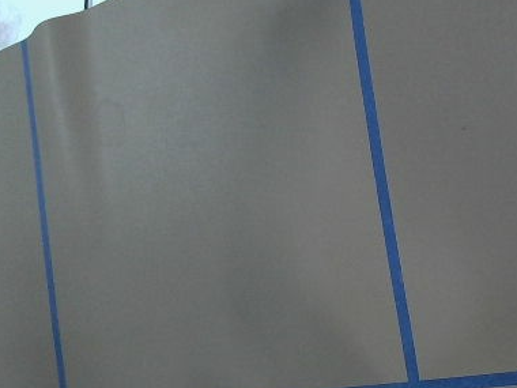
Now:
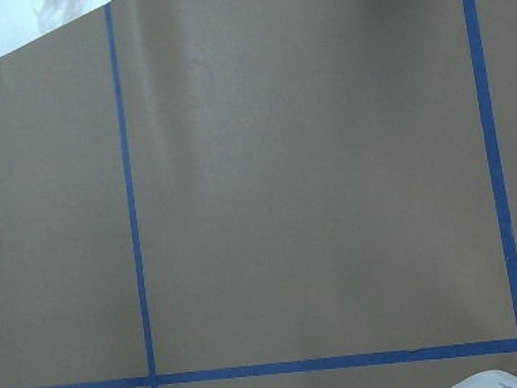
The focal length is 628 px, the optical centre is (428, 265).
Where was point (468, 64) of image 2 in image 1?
[362, 115]
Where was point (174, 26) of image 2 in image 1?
[88, 65]
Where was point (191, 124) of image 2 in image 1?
[103, 162]
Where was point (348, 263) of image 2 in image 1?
[251, 304]
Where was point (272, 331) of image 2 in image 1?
[179, 369]
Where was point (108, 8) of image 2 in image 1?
[24, 45]
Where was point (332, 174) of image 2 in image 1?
[236, 217]
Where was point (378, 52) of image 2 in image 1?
[279, 99]
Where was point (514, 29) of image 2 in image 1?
[404, 83]
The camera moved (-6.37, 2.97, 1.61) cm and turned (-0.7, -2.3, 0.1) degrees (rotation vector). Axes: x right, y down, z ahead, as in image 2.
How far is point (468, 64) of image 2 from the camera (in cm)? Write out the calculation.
In image 1: (362, 115)
Lens distortion: small
Corrected for the turn = (362, 115) rotated by (0.7, 2.3, -0.1) degrees = (387, 107)
Shift in x = 387 - 468 = -81 px
Pixels from centre = 387 - 428 = -41 px
Depth = (focal length × move right - pixels from centre × move ahead) / shift = (628 × (-6.37) - (-41) × 1.61) / (-81) = (-4000.36 - (-66.01)) / (-81) = -3934.35 / (-81) = 48.6 cm
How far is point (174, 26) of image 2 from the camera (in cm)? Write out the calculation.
In image 1: (88, 65)
Lens distortion: small
Corrected for the turn = (88, 65) rotated by (0.7, 2.3, -0.1) degrees = (118, 61)
Shift in x = 118 - 174 = -56 px
Pixels from centre = 118 - 428 = -310 px
Depth = (focal length × move right - pixels from centre × move ahead) / shift = (628 × (-6.37) - (-310) × 1.61) / (-56) = (-4000.36 - (-499.1)) / (-56) = -3501.26 / (-56) = 62.5 cm
